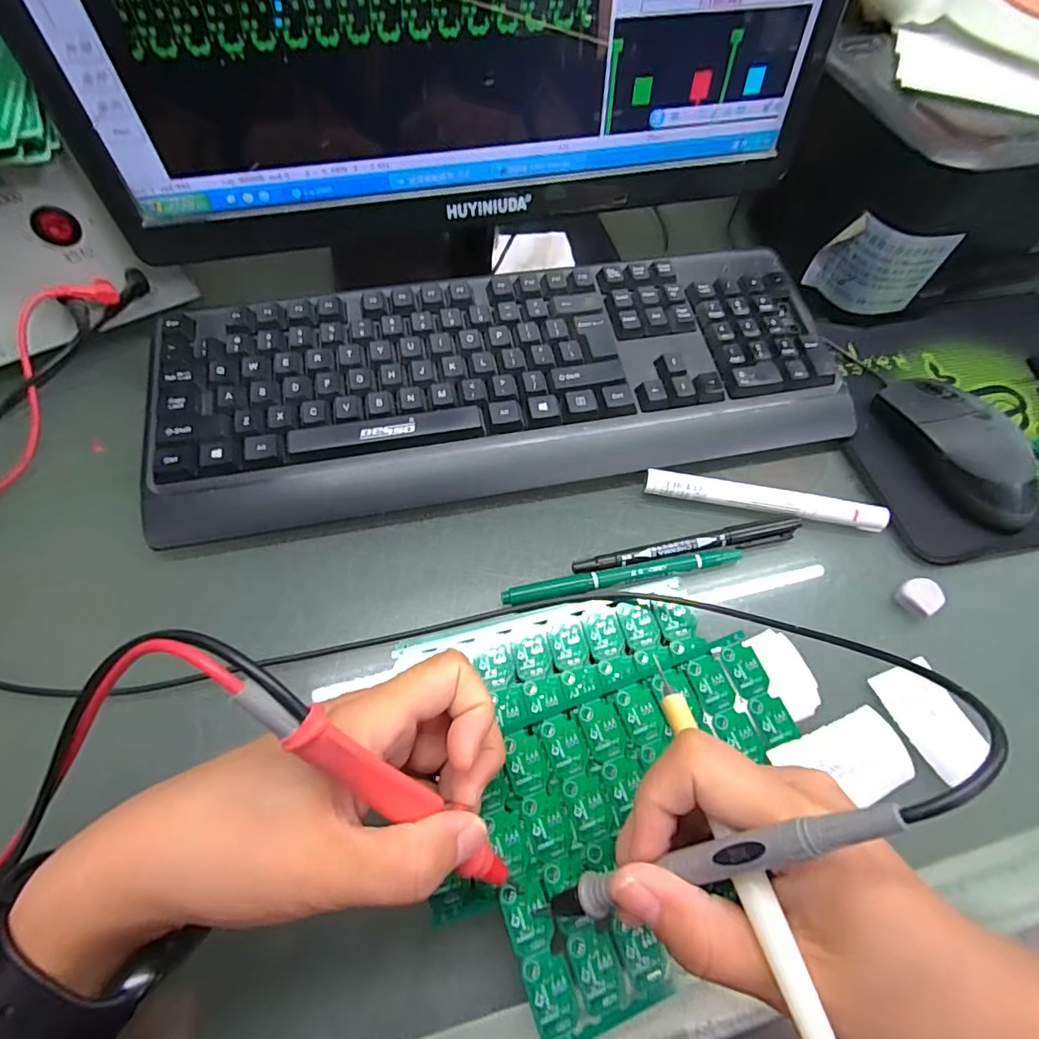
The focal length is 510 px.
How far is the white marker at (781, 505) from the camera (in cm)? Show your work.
Edge pixels: (646, 480), (890, 520)
Actual size across the line of sight ~ 15.2 cm
Size in pixels = sqrt((890 - 646)**2 + (520 - 480)**2) = 247 px
Distance from the camera = focal length * actual size / size in pixels = 510 * 15.2 / 247 = 31.4 cm
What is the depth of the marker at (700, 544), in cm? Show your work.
Edge pixels: (571, 566), (800, 525)
Actual size across the line of sight ~ 13.6 cm
Size in pixels = sqrt((800 - 571)**2 + (566 - 525)**2) = 233 px
Distance from the camera = focal length * actual size / size in pixels = 510 * 13.6 / 233 = 29.8 cm
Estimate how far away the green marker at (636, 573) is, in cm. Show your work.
Edge pixels: (501, 600), (742, 552)
Actual size across the line of sight ~ 13.8 cm
Size in pixels = sqrt((742 - 501)**2 + (600 - 552)**2) = 246 px
Distance from the camera = focal length * actual size / size in pixels = 510 * 13.8 / 246 = 28.6 cm
